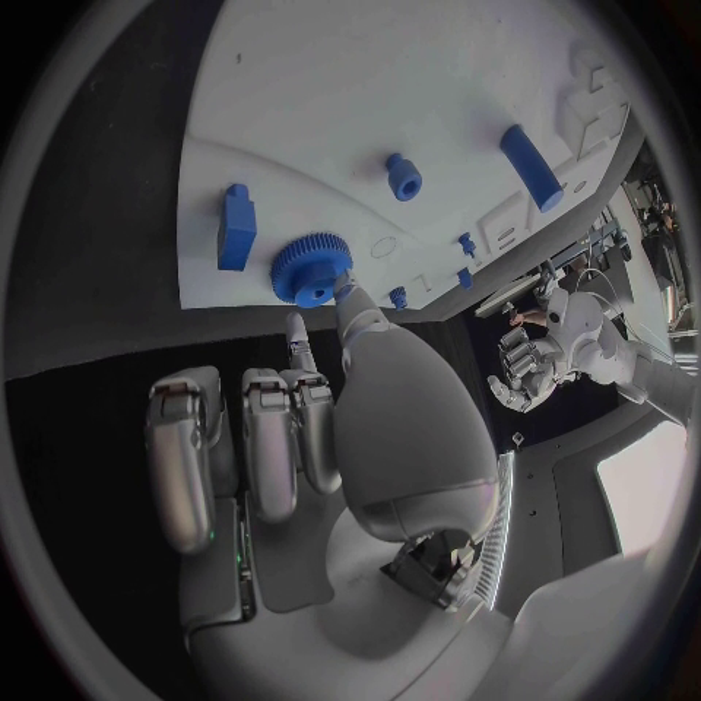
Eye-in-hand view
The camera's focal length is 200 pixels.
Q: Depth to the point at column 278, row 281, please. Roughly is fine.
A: 12 cm
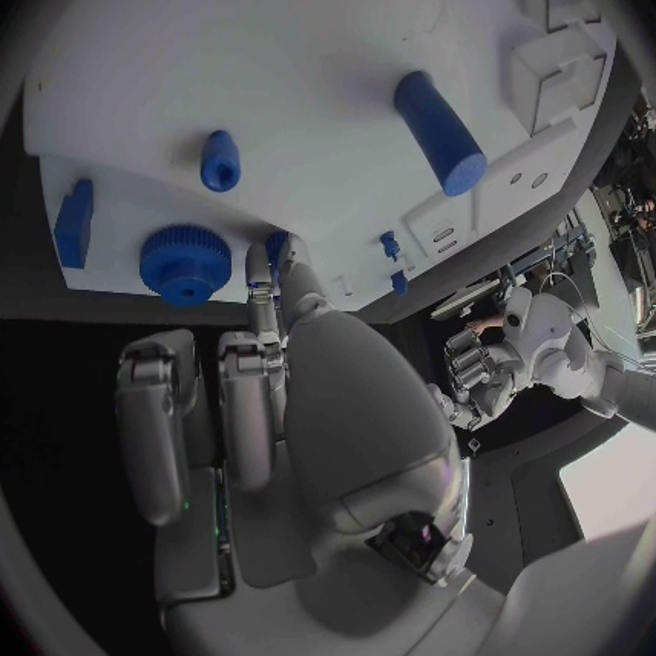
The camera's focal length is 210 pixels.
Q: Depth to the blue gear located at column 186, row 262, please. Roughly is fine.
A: 10 cm
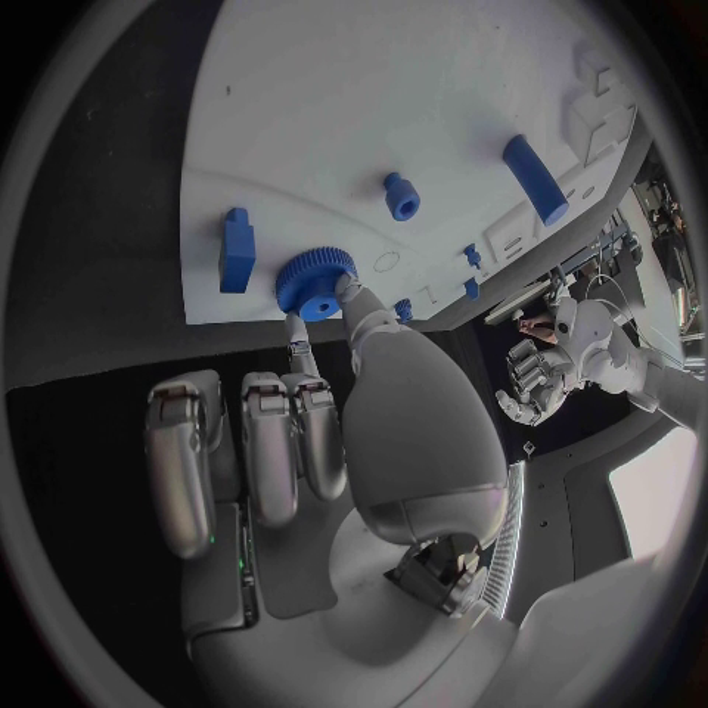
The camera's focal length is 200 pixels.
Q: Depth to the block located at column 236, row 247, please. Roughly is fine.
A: 7 cm
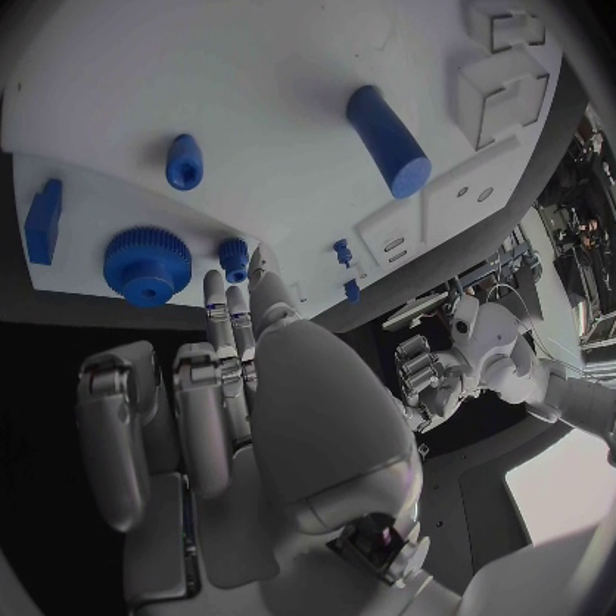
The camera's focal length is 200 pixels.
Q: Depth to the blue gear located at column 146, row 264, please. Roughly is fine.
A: 9 cm
